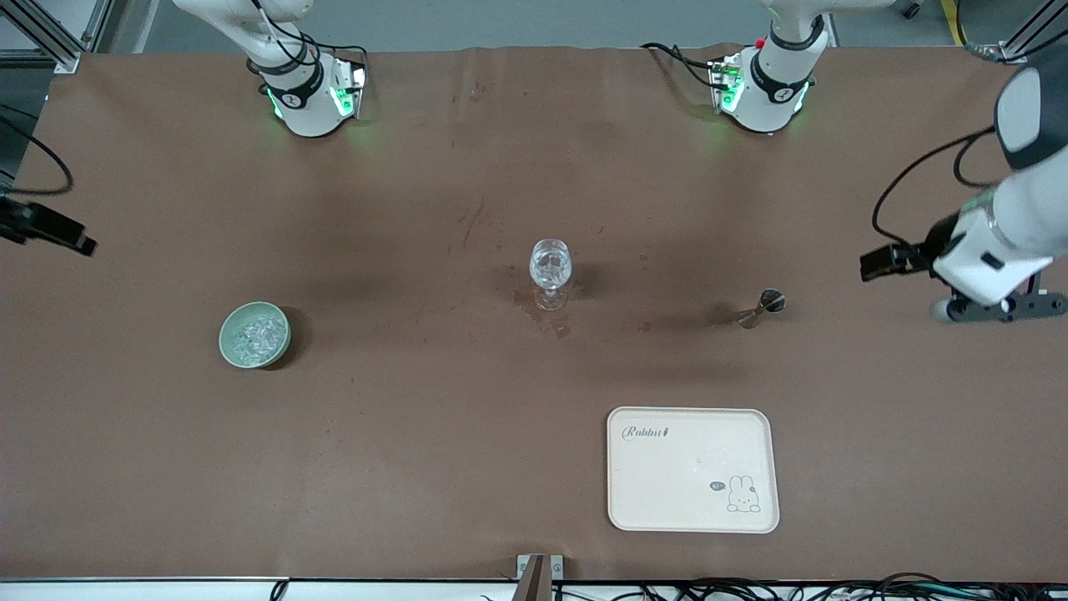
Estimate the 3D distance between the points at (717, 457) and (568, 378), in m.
0.31
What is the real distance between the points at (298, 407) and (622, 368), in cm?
64.0
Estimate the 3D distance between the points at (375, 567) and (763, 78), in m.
1.23
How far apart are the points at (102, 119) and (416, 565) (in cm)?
128.2
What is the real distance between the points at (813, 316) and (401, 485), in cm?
87.4
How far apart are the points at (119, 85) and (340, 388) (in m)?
0.99
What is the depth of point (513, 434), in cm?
104.6
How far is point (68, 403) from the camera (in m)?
1.08
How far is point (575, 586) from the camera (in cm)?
96.2
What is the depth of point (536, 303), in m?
1.14
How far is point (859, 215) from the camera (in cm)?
119.8
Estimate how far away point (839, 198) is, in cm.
121.6
